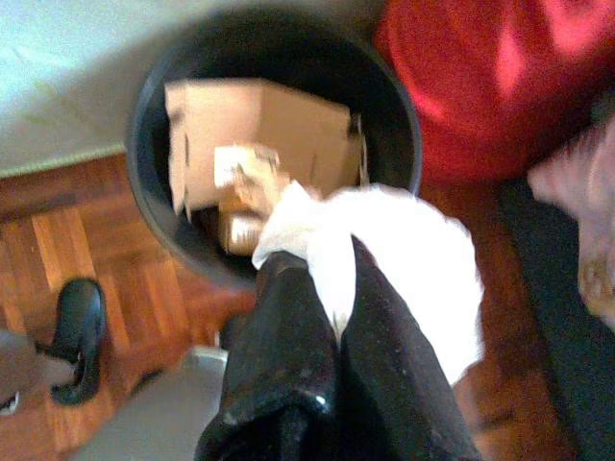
Q: Camera-to-point (x=258, y=137) range? Tell me briefly.
A: 508 mm from the camera.
Q: Camera-to-point (x=285, y=130) range? Tell me briefly.
A: 492 mm from the camera.
Q: Camera-to-point (x=60, y=225) range? Tell me briefly.
A: 643 mm from the camera.
Q: Camera-to-point (x=309, y=94) range? Tell me briefly.
A: 484 mm from the camera.
